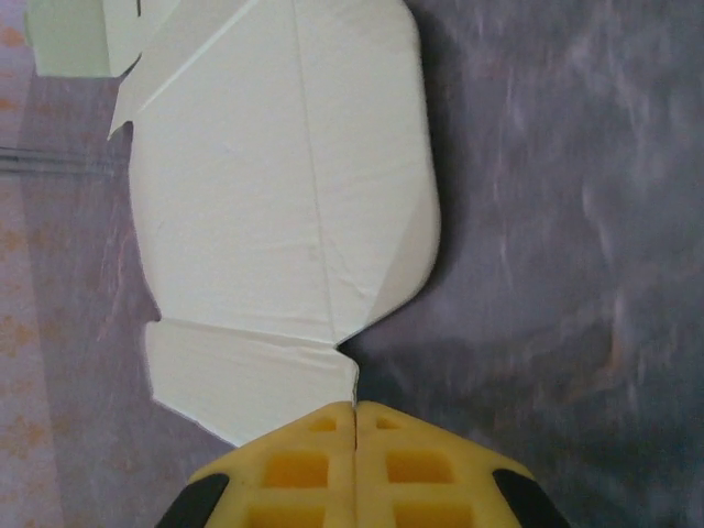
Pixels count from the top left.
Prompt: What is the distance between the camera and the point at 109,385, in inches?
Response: 13.2

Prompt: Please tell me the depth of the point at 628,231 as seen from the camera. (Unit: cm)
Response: 7.0

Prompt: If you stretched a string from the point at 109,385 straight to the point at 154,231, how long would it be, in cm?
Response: 18.3

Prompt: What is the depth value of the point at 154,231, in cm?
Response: 22.2

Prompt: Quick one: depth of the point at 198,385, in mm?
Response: 193

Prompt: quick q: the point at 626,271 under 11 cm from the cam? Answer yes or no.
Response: yes

